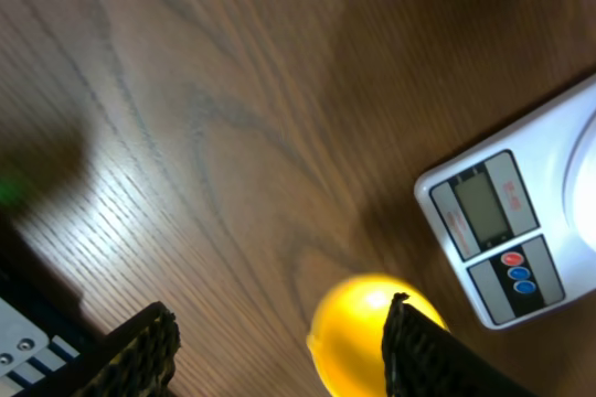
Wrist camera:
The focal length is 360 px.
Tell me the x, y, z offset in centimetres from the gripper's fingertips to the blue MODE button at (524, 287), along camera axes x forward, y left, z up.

(16.7, -18.2, -3.2)

